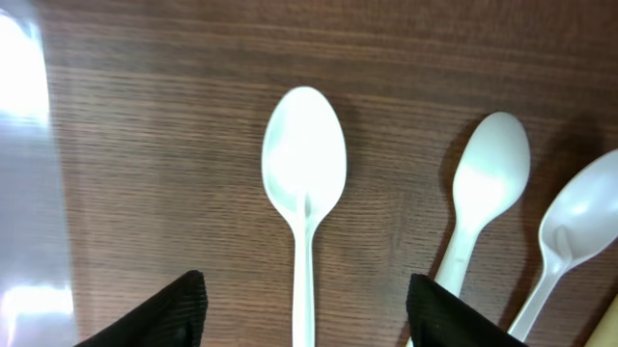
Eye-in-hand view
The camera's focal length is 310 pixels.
Query: Sideways adjustment for the white plastic spoon near <492, 173> (centimeters)? Tell me briefly.
Result: About 8.5cm right, I think.
Query: What distance separates the white plastic spoon near <492, 173> from the camera (centimeters)? Tell me briefly.
Result: Around 14.2cm.
Query: Looking at the wrist feed, should the fingers be moved up or down to point at the white plastic spoon near <492, 173>? Tell me briefly.
Result: It has to go up to point at the white plastic spoon near <492, 173>.
